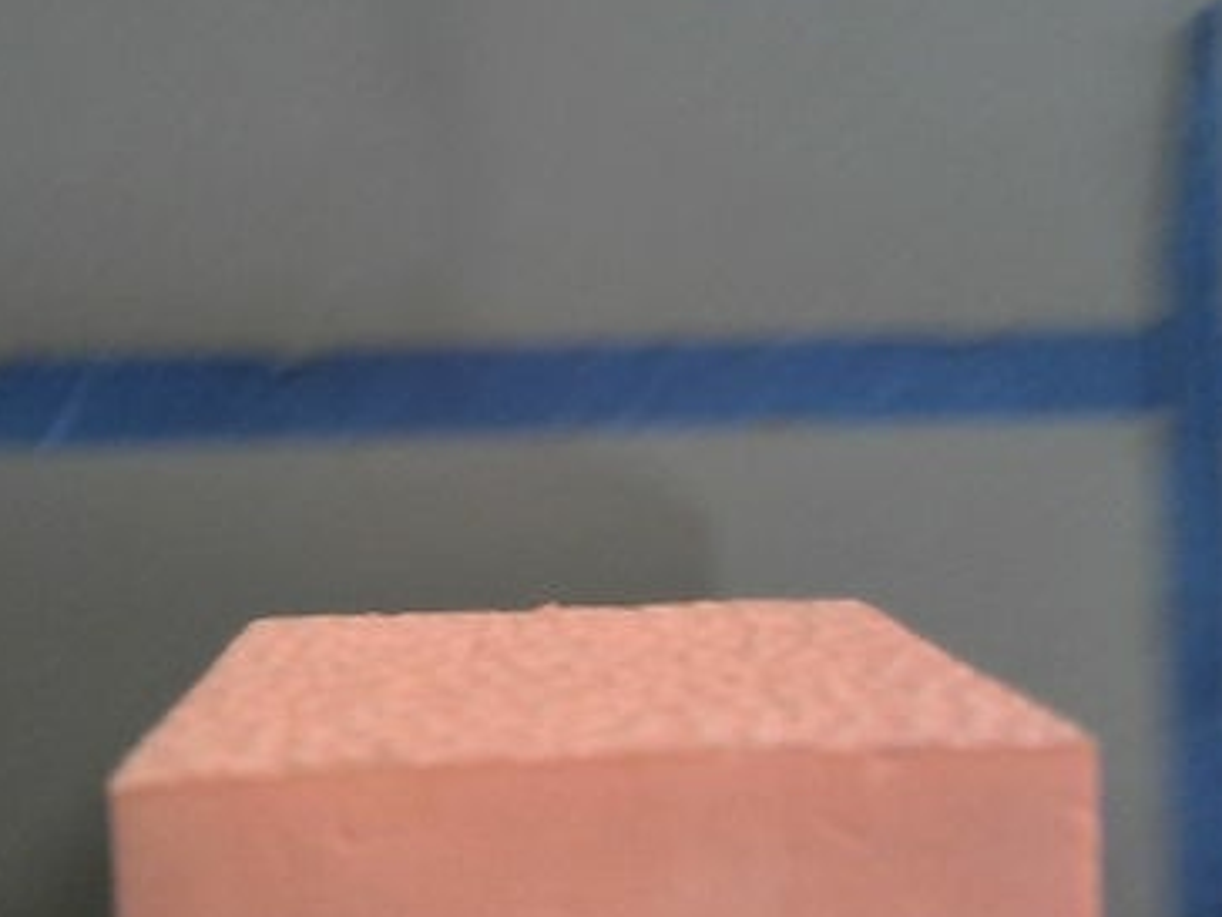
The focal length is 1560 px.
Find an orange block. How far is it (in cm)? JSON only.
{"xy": [676, 858], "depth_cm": 9.7}
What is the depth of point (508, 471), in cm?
16.7
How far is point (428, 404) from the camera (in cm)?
16.7
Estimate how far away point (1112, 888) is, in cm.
16.8
